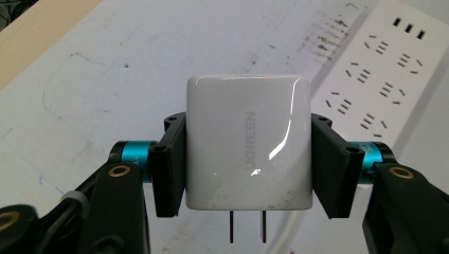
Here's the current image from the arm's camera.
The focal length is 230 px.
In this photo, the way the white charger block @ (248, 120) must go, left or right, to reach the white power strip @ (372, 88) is right.
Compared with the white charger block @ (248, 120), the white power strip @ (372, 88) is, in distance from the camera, farther.
